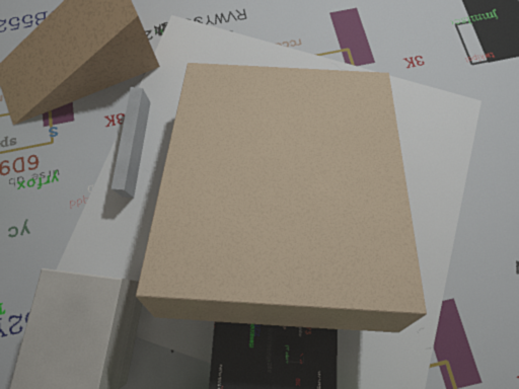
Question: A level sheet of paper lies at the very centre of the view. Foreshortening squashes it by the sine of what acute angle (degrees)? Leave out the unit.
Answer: 75

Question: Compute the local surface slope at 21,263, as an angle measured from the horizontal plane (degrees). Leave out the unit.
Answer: 0

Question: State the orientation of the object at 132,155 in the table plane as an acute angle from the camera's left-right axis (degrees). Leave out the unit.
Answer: 85

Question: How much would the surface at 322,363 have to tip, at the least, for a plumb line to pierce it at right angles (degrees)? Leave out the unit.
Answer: 0

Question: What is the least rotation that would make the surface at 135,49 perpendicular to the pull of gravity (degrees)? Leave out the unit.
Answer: 90

